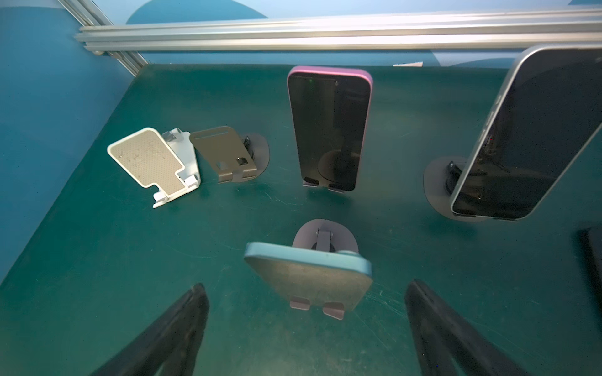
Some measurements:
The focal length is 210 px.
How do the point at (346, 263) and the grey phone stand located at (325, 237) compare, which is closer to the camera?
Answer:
the point at (346, 263)
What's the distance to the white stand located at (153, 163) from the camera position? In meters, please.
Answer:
0.290 m
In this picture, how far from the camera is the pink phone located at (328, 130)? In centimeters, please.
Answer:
20.6 cm
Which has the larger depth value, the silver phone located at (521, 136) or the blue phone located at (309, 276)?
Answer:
the silver phone
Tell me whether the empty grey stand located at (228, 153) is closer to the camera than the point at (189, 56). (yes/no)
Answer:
yes
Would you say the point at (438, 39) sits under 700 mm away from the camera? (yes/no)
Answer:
yes
